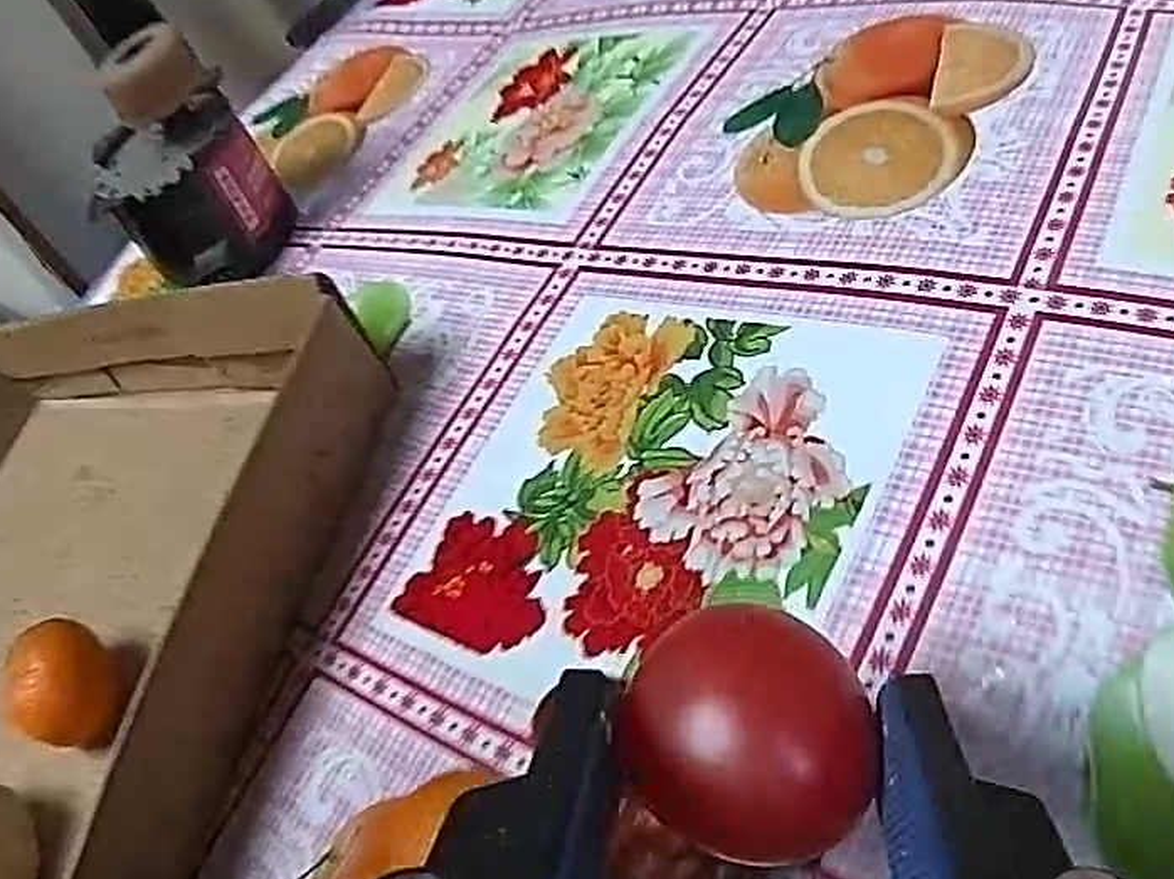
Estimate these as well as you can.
Question: If the orange at pixel (63,686) were shoved straight toward the red tomato at pixel (745,731), which way would it slide in the camera's view, left or right?
Answer: right

Question: If someone denied that the orange at pixel (63,686) is farther from the camera than the red tomato at pixel (745,731), would they be right or wrong?
Answer: wrong

Question: Which way, right or left in the camera's view, would the orange at pixel (63,686) move if kicked on the side turned toward the red tomato at pixel (745,731)?
Answer: left

